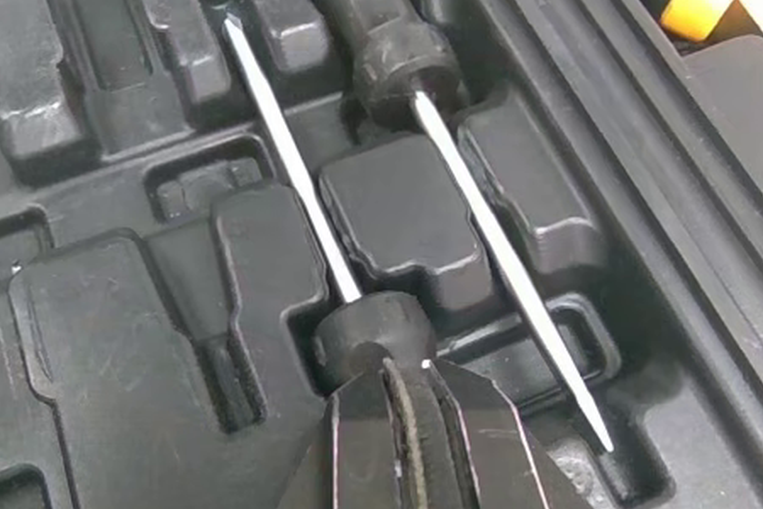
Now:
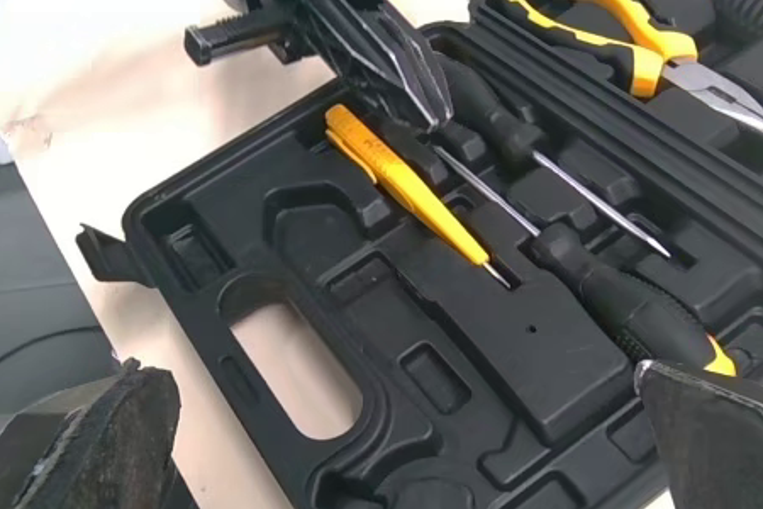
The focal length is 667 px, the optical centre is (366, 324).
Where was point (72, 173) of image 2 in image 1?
out of view
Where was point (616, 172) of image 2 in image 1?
[566, 198]
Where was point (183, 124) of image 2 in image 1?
out of view
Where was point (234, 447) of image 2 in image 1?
out of view
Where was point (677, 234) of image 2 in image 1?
[644, 402]
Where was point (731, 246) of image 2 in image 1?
[748, 474]
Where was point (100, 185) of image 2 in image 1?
out of view
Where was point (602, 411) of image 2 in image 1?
out of view
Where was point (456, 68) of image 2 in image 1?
out of view
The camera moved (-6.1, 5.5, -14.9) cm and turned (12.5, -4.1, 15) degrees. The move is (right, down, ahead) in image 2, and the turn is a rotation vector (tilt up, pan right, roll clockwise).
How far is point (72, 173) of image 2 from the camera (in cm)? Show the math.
Same point in image 1: out of view, so can't triangulate
Depth by eye ≈ 36.4 cm
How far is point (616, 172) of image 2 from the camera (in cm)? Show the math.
Same point in image 1: (566, 198)
Lens distortion: small
With the camera's turn undone = (566, 198) rotated by (-12.5, 4.1, -15) degrees = (592, 289)
Disparity in y = 289 - 172 = 117 px
Pixels from centre = 289 - 324 = -35 px
Depth = (focal length × move down - pixels from centre × move ahead) / disparity = (667 × 5.5 - (-35) × (-14.9)) / 117 = (3668.5 - 521.5) / 117 = 3147 / 117 = 26.9 cm
